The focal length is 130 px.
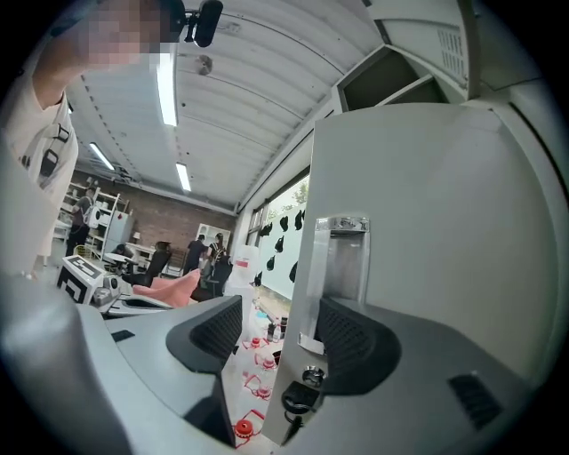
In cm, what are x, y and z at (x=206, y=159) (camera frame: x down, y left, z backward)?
(-147.2, 148.2, -232.2)

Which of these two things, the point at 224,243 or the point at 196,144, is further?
the point at 224,243

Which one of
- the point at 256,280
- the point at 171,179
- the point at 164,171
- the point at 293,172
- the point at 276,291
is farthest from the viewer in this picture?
the point at 171,179

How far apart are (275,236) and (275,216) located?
463 millimetres

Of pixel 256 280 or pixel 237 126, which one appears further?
pixel 256 280

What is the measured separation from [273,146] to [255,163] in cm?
59.8

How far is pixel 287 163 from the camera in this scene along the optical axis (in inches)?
73.56

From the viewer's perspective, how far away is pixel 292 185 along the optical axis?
220.3 cm

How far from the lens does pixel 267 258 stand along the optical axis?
2315mm

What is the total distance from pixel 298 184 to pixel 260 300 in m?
2.06

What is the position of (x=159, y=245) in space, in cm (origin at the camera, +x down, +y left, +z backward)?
(19.8, 177.1, -157.8)

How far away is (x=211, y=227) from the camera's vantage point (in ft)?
13.16

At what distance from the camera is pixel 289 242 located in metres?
1.82

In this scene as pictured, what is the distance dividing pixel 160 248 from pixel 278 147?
7.763 feet

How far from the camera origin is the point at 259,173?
264.8cm

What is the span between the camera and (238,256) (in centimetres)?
150.8

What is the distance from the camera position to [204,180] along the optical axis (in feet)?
10.27

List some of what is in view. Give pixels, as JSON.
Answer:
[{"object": "red-brown brick wall", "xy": [153, 216]}]
